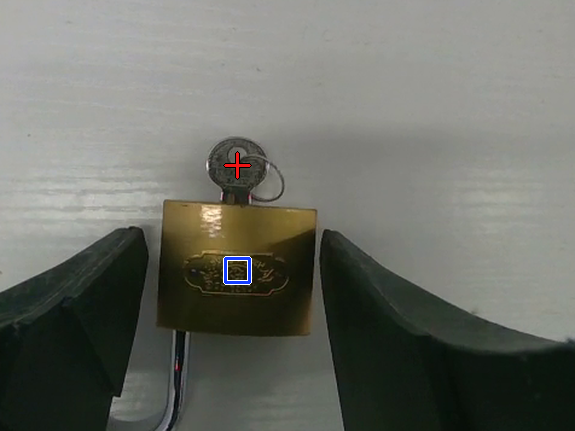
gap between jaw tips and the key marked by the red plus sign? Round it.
~2 cm
